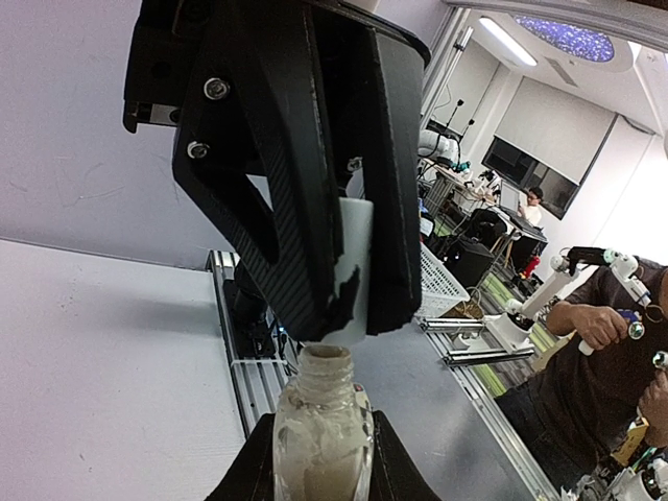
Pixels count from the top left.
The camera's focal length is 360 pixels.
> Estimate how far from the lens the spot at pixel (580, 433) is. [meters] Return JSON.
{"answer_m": 0.705}
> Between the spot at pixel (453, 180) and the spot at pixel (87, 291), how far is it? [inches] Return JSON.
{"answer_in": 107.4}
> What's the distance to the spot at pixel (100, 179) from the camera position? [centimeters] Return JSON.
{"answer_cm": 58.5}
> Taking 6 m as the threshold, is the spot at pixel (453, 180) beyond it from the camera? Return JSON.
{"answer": false}
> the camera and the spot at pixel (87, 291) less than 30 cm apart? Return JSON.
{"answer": false}
